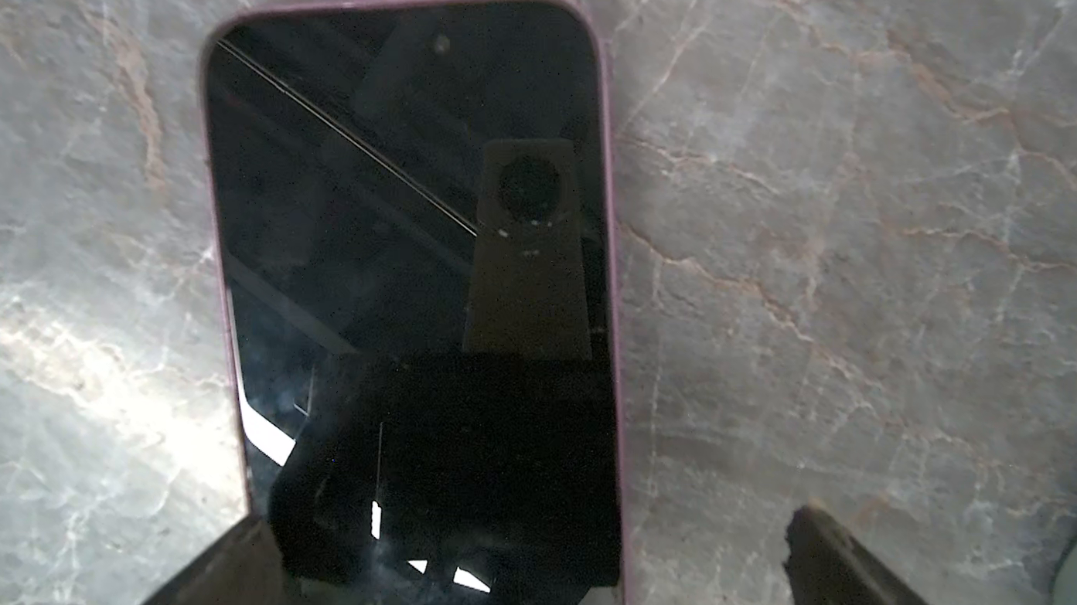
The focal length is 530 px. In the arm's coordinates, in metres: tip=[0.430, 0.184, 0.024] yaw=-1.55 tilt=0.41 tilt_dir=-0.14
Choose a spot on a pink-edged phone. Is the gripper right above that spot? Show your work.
Pink-edged phone: at (411, 206)
Where the gripper would land: (522, 529)
Error right in the image ≈ -0.020 m
Error up in the image ≈ 0.057 m
Image right, in the arm's axes = (cos(yaw), sin(yaw)) = (cos(-1.55), sin(-1.55)) = (0.021, -1.000)
Image up, in the arm's axes = (-sin(yaw), cos(yaw)) = (1.000, 0.021)
Move = error right · image right + error up · image up = -0.020 · (0.021, -1.000) + 0.057 · (1.000, 0.021) = (0.057, 0.021) m
Goal = tip + move = (0.430, 0.184) + (0.057, 0.021) = (0.487, 0.205) m
Length of the move = √(0.057² + 0.021²) = 0.061 m
Lined up (within 0.02 m)? 0.061 ≥ 0.02, so no
